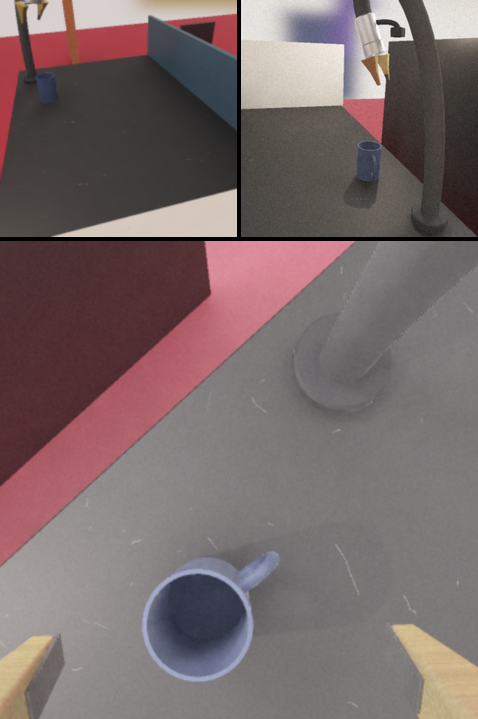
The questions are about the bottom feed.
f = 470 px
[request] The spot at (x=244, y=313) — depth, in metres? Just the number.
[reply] 1.218
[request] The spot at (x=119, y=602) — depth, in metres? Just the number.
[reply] 0.425
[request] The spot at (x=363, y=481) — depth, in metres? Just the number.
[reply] 0.436
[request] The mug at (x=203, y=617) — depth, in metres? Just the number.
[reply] 0.420
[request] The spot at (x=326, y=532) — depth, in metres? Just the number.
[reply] 0.431
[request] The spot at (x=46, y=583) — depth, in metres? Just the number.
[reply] 0.426
